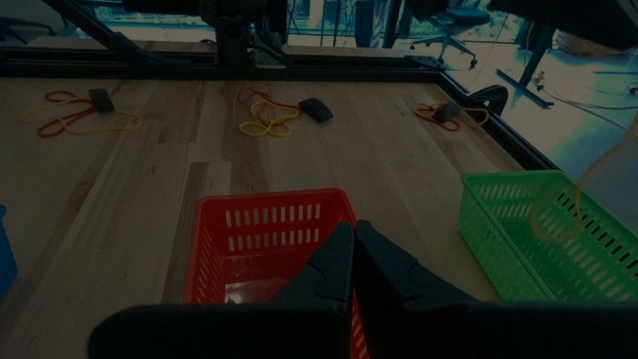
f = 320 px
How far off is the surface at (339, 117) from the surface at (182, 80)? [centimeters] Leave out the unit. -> 26.3
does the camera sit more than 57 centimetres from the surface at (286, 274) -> nope
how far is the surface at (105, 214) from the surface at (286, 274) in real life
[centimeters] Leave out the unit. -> 17.6
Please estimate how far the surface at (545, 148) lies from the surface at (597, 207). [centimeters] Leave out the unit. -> 224.3
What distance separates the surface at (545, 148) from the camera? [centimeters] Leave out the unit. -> 214.0
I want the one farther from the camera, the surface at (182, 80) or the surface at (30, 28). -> surface at (30, 28)
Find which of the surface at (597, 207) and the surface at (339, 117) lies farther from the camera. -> surface at (339, 117)
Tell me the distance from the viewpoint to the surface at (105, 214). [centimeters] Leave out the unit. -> 29.1
